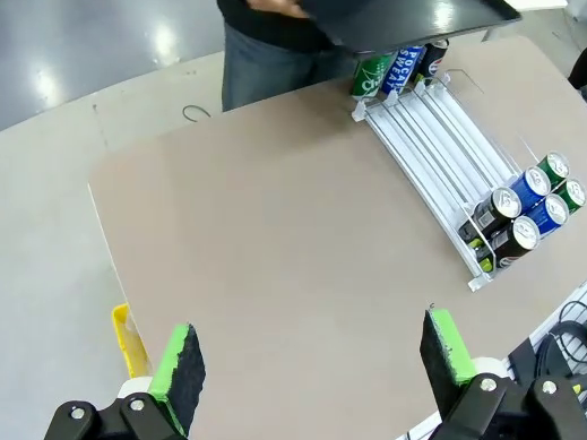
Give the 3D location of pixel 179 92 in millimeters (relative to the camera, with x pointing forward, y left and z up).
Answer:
(1858, 551, 620)

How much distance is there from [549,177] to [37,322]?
1.656 metres

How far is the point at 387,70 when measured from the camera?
0.731 m

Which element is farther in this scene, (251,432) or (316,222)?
(316,222)

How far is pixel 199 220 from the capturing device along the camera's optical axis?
0.615m

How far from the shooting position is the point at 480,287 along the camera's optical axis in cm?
62.8

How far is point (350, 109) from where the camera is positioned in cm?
75.0

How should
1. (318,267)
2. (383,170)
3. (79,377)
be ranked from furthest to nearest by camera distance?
(79,377) > (383,170) > (318,267)

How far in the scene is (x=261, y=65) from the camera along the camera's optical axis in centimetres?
84.3

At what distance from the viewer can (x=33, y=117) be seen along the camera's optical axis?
170.3 cm

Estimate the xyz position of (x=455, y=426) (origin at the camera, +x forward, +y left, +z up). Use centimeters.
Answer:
(8.1, -3.8, -4.8)

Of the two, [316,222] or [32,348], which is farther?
[32,348]

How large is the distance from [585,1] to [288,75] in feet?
11.349

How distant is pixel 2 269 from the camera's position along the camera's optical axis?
4.521ft

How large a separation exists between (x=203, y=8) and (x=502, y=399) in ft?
8.283

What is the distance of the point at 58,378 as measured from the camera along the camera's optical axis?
1253 millimetres

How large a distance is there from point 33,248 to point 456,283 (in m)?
1.561

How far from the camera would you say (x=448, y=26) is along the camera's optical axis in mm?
526

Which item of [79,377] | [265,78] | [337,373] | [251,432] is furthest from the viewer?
[79,377]

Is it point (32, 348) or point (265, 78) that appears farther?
point (32, 348)

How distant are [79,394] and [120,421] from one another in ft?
4.859

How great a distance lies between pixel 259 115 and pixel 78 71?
5.482 feet

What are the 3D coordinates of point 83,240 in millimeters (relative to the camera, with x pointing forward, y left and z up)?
(1488, 843, -79)
